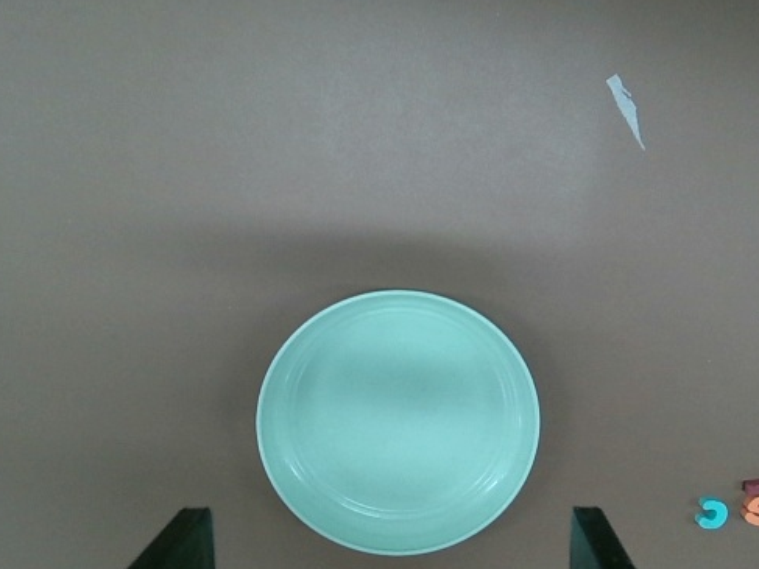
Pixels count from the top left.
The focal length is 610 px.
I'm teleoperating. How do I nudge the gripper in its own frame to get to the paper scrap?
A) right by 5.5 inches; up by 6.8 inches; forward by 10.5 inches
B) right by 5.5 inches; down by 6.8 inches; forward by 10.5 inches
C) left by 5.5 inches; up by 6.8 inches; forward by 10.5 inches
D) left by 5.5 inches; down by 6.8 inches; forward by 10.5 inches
A)
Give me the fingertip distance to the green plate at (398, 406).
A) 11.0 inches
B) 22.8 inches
A)
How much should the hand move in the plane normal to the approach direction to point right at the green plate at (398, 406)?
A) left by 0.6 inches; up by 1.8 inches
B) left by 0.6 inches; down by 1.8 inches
B)
